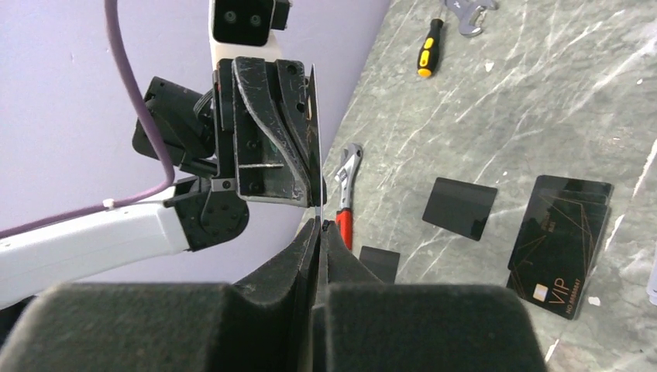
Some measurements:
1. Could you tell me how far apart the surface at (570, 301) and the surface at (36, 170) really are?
708 millimetres
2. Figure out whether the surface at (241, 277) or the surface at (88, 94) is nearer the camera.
The surface at (88, 94)
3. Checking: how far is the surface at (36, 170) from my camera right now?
524 millimetres
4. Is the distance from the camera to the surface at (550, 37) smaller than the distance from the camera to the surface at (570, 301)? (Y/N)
N
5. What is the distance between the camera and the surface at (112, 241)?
306 millimetres
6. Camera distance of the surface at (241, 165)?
233 millimetres
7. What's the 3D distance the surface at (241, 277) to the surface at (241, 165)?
542 millimetres
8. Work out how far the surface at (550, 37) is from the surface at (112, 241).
455 millimetres
